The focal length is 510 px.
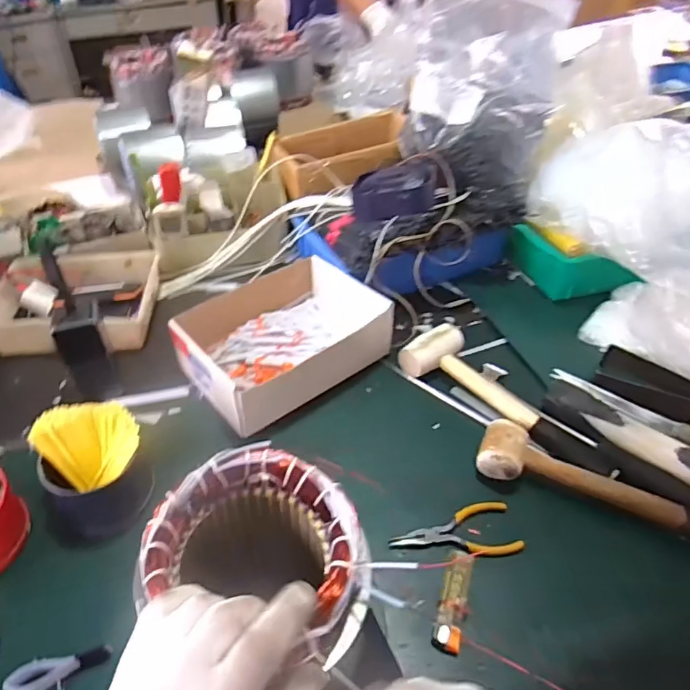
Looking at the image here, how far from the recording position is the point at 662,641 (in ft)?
1.574

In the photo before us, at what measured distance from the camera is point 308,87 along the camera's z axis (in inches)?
56.24

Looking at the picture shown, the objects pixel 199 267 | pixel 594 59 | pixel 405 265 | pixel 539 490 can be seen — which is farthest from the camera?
pixel 594 59

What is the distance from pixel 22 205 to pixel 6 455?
649mm

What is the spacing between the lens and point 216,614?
25.6 centimetres

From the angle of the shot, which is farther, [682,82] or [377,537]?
[682,82]

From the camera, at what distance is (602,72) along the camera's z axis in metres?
0.974

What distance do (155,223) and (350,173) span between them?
334 mm

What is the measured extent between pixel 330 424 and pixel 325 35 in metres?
1.291

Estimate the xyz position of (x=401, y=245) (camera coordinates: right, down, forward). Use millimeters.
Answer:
(70, -135, 700)

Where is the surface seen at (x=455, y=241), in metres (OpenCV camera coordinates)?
(0.145, -0.143, 0.721)

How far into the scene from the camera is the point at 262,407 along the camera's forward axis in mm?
580

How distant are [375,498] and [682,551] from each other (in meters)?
0.283

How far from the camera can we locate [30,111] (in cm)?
118.7

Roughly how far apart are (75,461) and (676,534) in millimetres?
582

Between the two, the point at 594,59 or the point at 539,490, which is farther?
the point at 594,59

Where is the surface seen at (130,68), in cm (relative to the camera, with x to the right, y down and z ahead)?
(-55.0, -70.2, 122.0)

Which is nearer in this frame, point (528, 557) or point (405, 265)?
point (528, 557)

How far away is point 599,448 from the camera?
1.909 ft

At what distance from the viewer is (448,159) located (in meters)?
0.776

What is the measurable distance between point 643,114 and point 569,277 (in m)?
0.464

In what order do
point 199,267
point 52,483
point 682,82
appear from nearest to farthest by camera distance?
point 52,483 → point 199,267 → point 682,82

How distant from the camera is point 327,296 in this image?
736 mm
